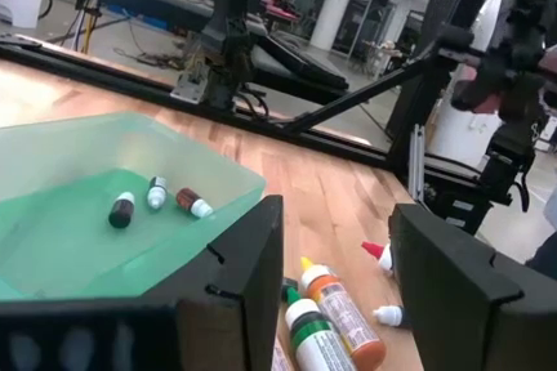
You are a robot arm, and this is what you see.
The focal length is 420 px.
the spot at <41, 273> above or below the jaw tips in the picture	below
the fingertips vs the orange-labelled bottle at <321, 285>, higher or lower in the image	higher
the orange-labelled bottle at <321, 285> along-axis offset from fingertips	184 mm
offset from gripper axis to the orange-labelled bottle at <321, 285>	3 mm right, then 170 mm down
